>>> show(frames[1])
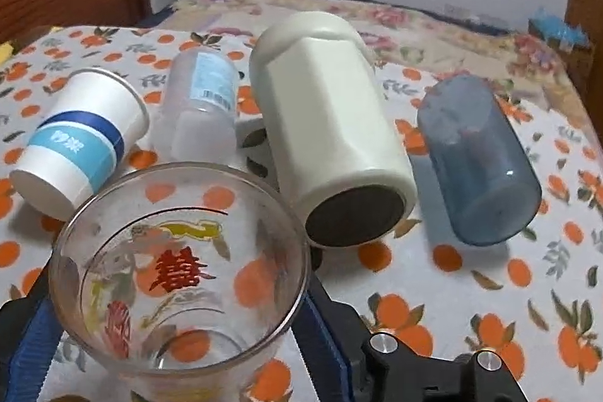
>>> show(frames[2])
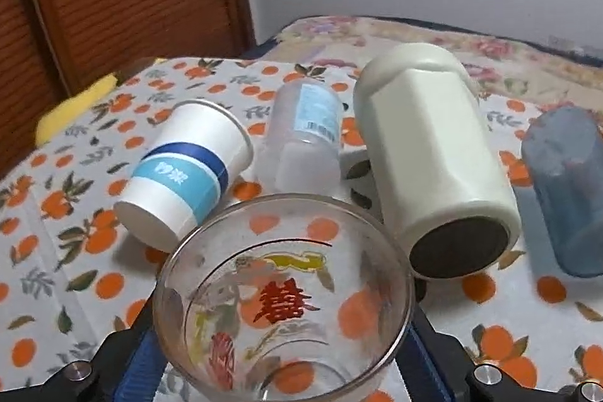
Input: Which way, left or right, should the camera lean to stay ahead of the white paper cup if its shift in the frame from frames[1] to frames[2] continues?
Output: right
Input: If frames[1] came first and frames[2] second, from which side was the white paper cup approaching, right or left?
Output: left
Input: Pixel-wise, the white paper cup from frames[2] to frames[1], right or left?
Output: left
